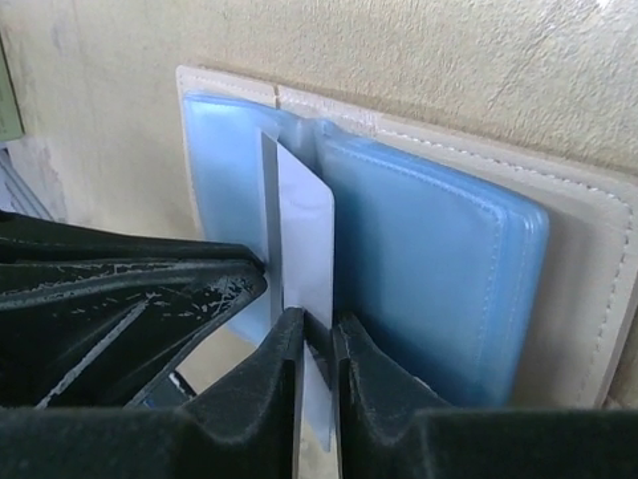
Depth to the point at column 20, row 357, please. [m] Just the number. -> 0.150
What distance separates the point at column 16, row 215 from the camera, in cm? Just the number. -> 15.9
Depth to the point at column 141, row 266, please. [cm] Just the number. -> 15.1
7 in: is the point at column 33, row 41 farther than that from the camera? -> yes
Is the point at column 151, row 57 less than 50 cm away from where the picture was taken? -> yes
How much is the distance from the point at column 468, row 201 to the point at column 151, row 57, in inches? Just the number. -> 6.4
